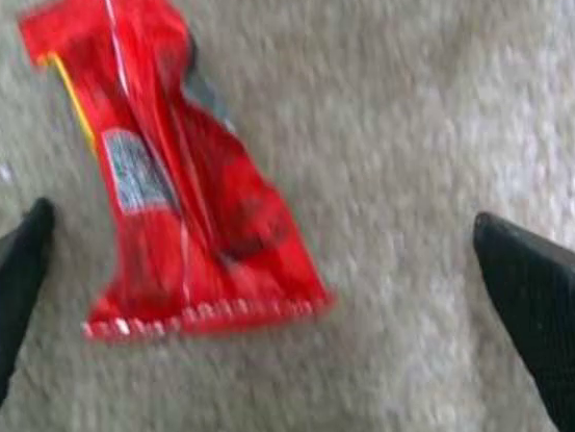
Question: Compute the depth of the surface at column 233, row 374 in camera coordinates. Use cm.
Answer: I'd estimate 11.3 cm.

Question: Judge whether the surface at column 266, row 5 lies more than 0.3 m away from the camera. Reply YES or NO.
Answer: NO

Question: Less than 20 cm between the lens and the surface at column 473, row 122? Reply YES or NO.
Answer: YES

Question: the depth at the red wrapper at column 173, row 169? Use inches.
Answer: It's roughly 4.3 in from the lens.

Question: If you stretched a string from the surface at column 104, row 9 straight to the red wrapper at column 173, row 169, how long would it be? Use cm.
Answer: The distance is about 3.4 cm.

